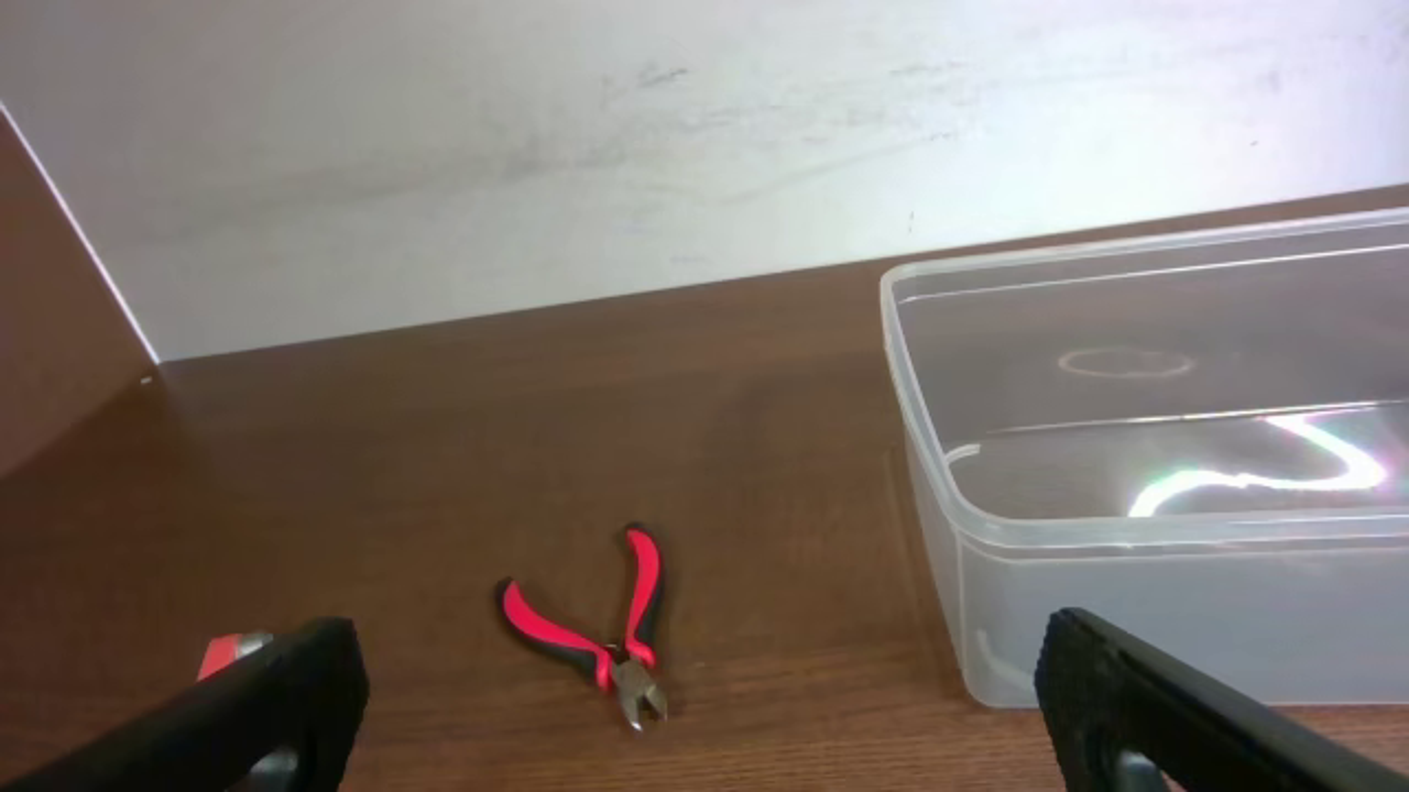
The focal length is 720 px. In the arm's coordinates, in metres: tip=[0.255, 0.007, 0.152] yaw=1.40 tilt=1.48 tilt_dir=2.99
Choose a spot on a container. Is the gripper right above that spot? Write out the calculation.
Container: pixel (1152, 383)
Spot straight below the gripper: below the picture
Error right in the picture ~ 0.208 m
Error up in the picture ~ 0.252 m
Picture right, in the arm's axes = (cos(yaw), sin(yaw)) = (cos(1.40), sin(1.40)) = (0.170, 0.985)
Picture up, in the arm's axes = (-sin(yaw), cos(yaw)) = (-0.985, 0.170)
Move = error right * picture right + error up * picture up = 0.208 * (0.170, 0.985) + 0.252 * (-0.985, 0.170) = (-0.213, 0.248) m
Target = tip + move = (0.255, 0.007) + (-0.213, 0.248) = (0.042, 0.255) m
Length of the move = sqrt((-0.213)**2 + 0.248**2) = 0.327 m
Lined up (within 0.02 m)? 0.327 >= 0.02, so no
